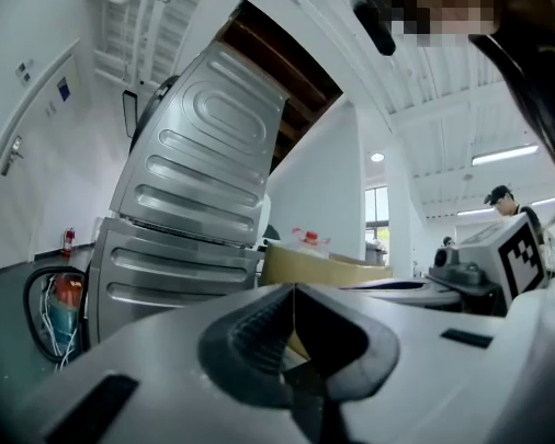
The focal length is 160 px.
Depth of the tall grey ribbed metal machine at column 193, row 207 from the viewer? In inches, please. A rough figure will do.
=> That's 19 in.
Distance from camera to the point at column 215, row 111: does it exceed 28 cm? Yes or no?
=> yes
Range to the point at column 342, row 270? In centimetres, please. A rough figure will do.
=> 58 cm or so.
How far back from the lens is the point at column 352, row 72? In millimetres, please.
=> The point at column 352, row 72 sits about 991 mm away.
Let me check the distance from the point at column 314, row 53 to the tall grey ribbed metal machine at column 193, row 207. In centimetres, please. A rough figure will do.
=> roughly 145 cm
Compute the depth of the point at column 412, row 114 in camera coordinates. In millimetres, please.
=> Roughly 1318 mm.
